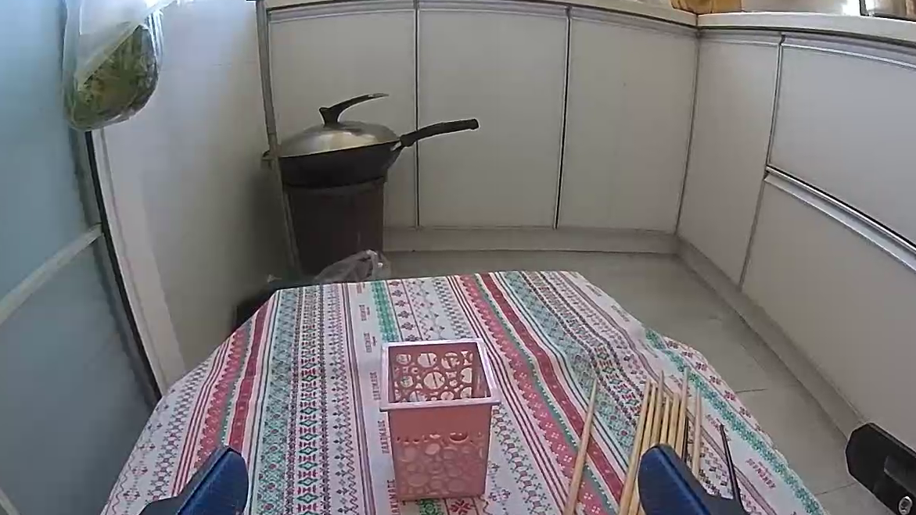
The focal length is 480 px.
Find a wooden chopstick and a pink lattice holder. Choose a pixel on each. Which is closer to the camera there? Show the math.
Wooden chopstick: pixel (578, 471), depth ≈ 37.3 cm
Pink lattice holder: pixel (447, 443), depth ≈ 32.6 cm
Depths: 32.6 < 37.3
Closer: pink lattice holder
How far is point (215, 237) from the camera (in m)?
0.898
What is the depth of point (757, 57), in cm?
85.8
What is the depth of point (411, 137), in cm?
99.0
